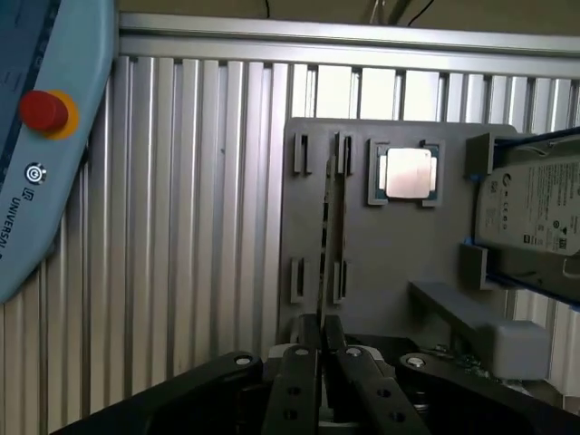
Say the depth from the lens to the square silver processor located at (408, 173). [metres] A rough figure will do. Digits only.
0.30
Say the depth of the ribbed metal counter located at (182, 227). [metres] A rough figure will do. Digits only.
0.32
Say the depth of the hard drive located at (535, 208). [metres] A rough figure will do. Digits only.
0.24
